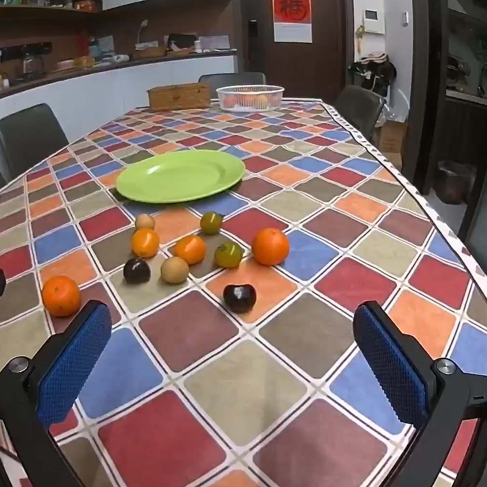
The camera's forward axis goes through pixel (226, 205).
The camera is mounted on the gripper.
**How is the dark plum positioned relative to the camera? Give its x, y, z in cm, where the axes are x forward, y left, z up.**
(24.4, -0.5, -7.1)

